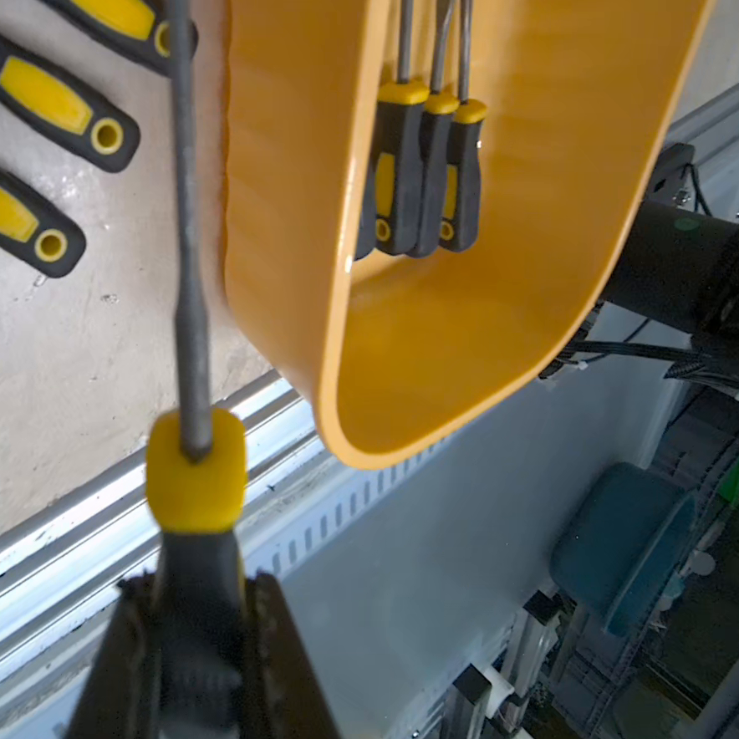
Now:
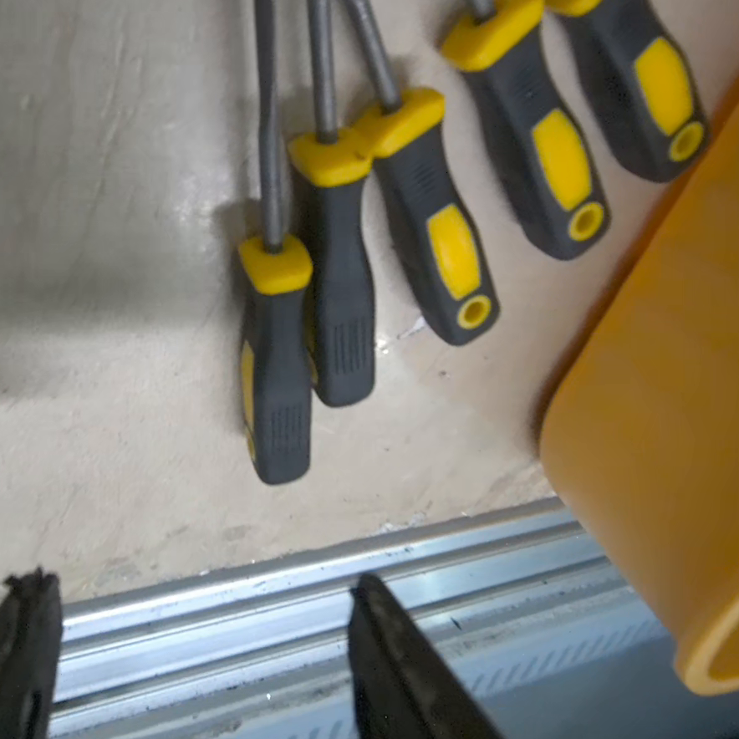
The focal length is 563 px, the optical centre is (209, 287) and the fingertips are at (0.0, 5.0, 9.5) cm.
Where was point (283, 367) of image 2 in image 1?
out of view
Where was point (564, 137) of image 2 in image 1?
[32, 75]
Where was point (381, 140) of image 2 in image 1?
out of view
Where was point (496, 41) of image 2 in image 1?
out of view
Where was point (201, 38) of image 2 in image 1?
out of view
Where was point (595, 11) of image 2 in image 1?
out of view
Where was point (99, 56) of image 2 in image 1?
out of view
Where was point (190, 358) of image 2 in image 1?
out of view
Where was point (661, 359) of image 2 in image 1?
[252, 220]
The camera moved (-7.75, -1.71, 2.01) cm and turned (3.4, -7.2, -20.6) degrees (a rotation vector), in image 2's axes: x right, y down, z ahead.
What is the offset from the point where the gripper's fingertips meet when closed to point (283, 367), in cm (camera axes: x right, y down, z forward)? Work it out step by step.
Match in image 1: out of view, so can't triangulate
Estimated depth ≈ 11.8 cm
Right of the camera = (x - centre x) * depth / focal length = (283 - 209) * 11.8 / 563 = 1.6 cm
Down from the camera = (y - centre y) * depth / focal length = (367 - 287) * 11.8 / 563 = 1.7 cm
From the fingertips = (right, down, depth) - fingertips = (1.6, 1.7, 11.8) - (0.0, 5.0, 9.5) = (1.6, -3.3, 2.3) cm
Is that point where the fingertips would close? no
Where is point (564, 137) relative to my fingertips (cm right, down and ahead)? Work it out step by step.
Match in image 1: (32, 75)
Lens distortion: small
With the camera's turn undone = (32, 75) rotated by (-3.4, 7.2, 20.6) degrees = (184, 82)
Disparity in x = 184 - 564 = -380 px
Pixels from centre = 184 - 209 = -25 px
Depth = (focal length * move right - pixels from centre * move ahead) / disparity = (563 * (-7.75) - (-25) * 2.01) / (-380) = (-4363.25 - (-50.25)) / (-380) = -4313 / (-380) = 11.3 cm
Right of the camera ≈ 7.2 cm
Down from the camera ≈ -2.8 cm
From the fingertips = (right, down, depth) - fingertips = (7.2, -2.8, 11.3) - (0.0, 5.0, 9.5) = (7.2, -7.8, 1.8) cm
Is that point where the fingertips would close? no
